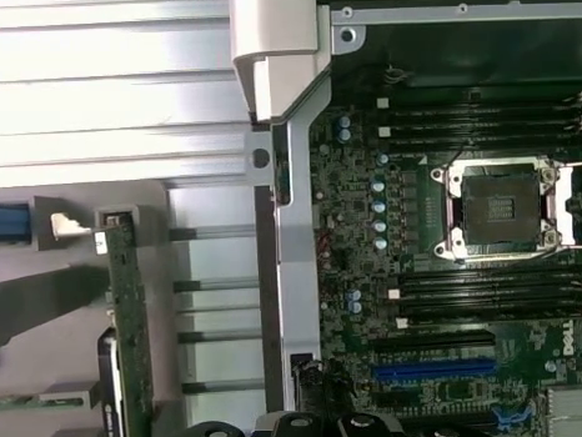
I'd like the distance from the camera to the gpu near column 128, row 305.
[A] 19.6 centimeters
[B] 31.2 centimeters
[C] 12.3 centimeters
B
What is the Euclidean distance between the gpu near column 128, row 305 and the point at column 355, row 300?
[A] 15.5 centimeters
[B] 7.8 centimeters
[C] 30.6 centimeters
[D] 60.4 centimeters
A
quick q: the point at column 355, row 300 under 20 centimeters from the cam?
[A] No
[B] Yes
A
Estimate the distance that separates the point at column 269, row 272 and the point at column 311, row 289.
[A] 31.2 centimeters
[B] 15.2 centimeters
[C] 7.4 centimeters
B
Judge whether the point at column 311, row 289 lies more than 10 centimeters away from the camera.
[A] Yes
[B] No
A
i need the depth for the point at column 269, row 272
[A] 35.8 centimeters
[B] 74.9 centimeters
[C] 156.7 centimeters
A
